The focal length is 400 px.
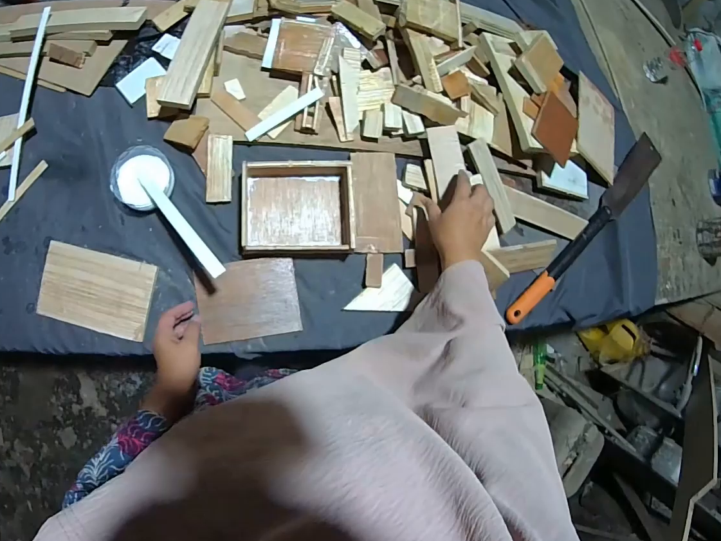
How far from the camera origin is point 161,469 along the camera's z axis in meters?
0.198

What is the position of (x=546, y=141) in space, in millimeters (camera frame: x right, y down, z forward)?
(320, -209, 585)

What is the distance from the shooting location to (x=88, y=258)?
478mm

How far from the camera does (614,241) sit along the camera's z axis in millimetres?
684

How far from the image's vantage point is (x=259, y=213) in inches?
21.38

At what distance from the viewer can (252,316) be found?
21.44 inches

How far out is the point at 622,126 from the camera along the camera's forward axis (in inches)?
27.69

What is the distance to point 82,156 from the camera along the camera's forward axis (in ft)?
1.625

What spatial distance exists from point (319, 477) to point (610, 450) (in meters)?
1.794

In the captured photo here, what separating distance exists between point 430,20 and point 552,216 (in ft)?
1.320

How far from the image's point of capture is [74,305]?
47.0 cm

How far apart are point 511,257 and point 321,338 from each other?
0.332m

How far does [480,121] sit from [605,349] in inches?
51.91

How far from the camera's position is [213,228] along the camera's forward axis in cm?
53.8

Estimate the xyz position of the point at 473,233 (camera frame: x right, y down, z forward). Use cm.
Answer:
(15.3, -4.9, 51.3)

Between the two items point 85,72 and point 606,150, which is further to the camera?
point 606,150

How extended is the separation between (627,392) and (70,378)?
2.183m

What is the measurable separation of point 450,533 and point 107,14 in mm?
822

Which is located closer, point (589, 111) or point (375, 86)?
point (375, 86)

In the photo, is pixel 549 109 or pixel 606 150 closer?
pixel 549 109

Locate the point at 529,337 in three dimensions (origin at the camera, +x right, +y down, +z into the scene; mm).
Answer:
(683, 258, 1456)
